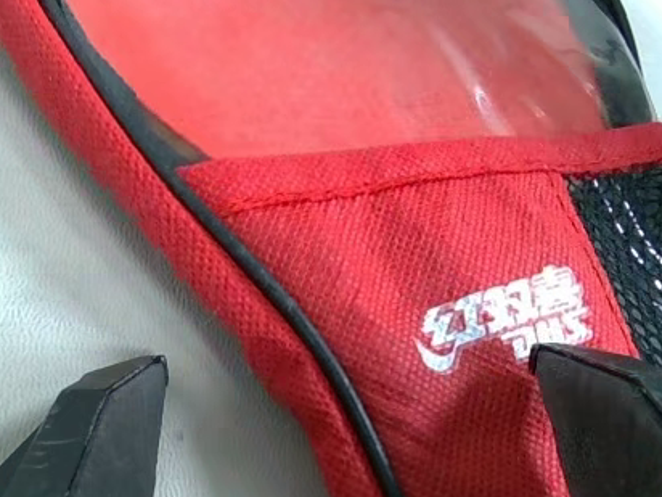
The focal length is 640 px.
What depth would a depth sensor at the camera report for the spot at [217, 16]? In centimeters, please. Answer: 12.9 cm
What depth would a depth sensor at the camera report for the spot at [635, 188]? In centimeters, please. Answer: 15.8 cm
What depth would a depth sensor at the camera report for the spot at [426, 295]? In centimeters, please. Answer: 11.0 cm
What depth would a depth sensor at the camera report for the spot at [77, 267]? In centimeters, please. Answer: 10.6 cm
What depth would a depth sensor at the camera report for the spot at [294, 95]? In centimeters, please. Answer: 12.7 cm
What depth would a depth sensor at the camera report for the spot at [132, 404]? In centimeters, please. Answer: 8.0 cm
